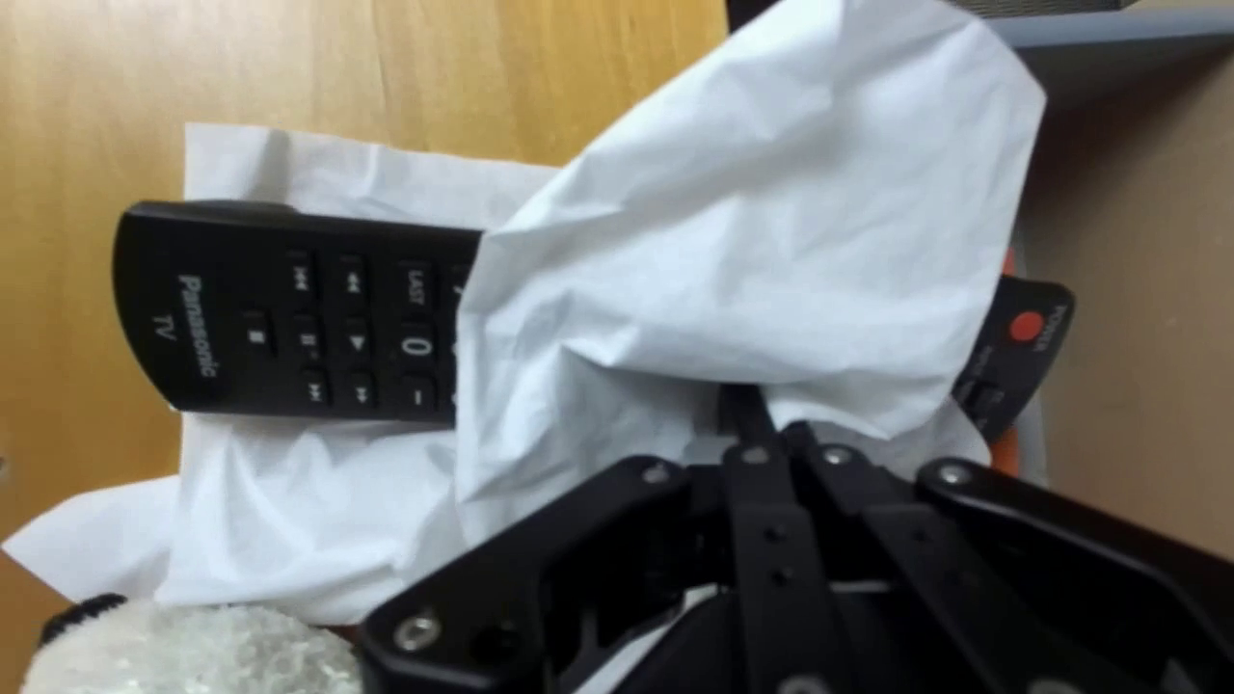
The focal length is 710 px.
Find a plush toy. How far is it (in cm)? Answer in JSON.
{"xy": [121, 647], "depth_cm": 12.8}
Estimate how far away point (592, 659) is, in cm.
10.7
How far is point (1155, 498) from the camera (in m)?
0.372
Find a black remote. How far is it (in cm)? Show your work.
Location: (284, 306)
Endpoints: (287, 414), (297, 212)
Span in the image = √((297 - 287)² + (414 - 212)²) = 202 px
True span ≈ 4.6 cm
Depth = focal length · true span / span in the image = 710 · 4.6 / 202 = 16.2 cm
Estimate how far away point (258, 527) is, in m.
0.163
